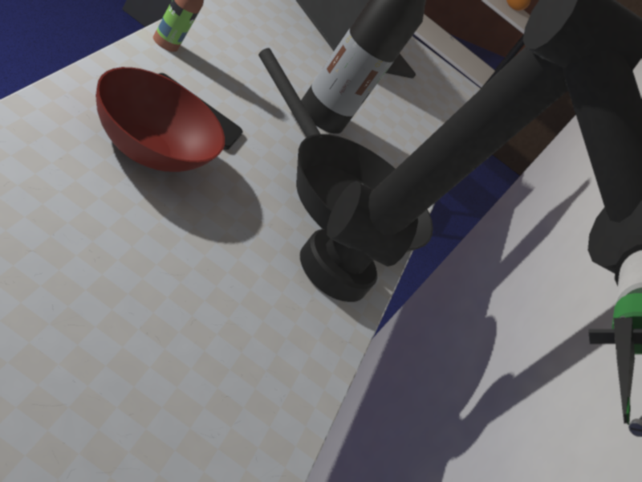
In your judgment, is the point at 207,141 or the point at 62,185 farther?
the point at 207,141

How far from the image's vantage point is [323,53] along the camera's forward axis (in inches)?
66.98

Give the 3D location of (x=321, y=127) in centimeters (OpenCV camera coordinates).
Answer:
(0.1, -18.8, 147.4)

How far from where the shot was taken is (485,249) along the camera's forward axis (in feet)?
6.342

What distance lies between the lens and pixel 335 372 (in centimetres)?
105.6

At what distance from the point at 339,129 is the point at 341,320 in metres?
0.456

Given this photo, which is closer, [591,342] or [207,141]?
[591,342]

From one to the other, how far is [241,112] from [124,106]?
0.238 m

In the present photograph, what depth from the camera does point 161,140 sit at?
3.902ft

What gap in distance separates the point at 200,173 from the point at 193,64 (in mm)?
275

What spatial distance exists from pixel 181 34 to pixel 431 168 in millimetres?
541

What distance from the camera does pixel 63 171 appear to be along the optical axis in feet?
3.413

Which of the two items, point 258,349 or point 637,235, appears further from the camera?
point 258,349

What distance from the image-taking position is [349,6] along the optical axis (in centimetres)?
167.2

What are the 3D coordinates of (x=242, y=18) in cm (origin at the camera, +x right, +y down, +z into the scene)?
(-14.2, -40.4, 161.3)

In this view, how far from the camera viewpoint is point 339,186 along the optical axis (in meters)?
1.365

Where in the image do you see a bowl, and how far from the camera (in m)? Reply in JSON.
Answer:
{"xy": [156, 120], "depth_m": 1.204}

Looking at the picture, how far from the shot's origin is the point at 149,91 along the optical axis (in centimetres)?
119.9
